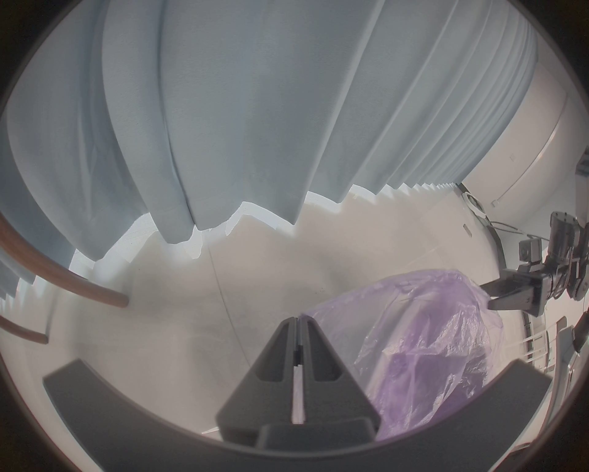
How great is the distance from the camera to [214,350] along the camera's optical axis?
223 mm

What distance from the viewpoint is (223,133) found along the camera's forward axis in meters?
0.19

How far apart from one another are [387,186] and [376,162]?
0.979ft

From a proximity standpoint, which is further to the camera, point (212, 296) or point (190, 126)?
point (212, 296)

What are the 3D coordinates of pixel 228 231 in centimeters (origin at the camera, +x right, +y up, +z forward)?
(-15.6, 0.9, 35.8)

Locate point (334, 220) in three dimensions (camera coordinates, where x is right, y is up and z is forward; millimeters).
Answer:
(120, 46, 469)

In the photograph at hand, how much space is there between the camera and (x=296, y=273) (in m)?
0.35

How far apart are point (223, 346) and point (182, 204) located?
0.832 ft

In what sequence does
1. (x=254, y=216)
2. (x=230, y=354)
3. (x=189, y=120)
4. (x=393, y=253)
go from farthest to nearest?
1. (x=393, y=253)
2. (x=254, y=216)
3. (x=230, y=354)
4. (x=189, y=120)

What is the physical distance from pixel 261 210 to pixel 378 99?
0.37 meters

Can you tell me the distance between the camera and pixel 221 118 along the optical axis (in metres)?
0.17

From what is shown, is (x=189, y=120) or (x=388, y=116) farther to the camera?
(x=388, y=116)

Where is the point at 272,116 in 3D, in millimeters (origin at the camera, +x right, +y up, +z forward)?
(-35, 191, 216)

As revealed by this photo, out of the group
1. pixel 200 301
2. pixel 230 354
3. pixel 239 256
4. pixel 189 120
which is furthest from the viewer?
pixel 239 256

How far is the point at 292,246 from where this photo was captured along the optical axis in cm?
38.2

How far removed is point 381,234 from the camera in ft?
1.62

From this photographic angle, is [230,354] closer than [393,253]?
Yes

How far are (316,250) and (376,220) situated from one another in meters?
0.29

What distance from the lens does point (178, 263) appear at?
0.28m

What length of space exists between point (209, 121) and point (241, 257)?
259mm

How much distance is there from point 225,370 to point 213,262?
209 millimetres

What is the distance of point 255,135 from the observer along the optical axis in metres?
0.25

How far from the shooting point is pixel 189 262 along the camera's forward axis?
293 millimetres
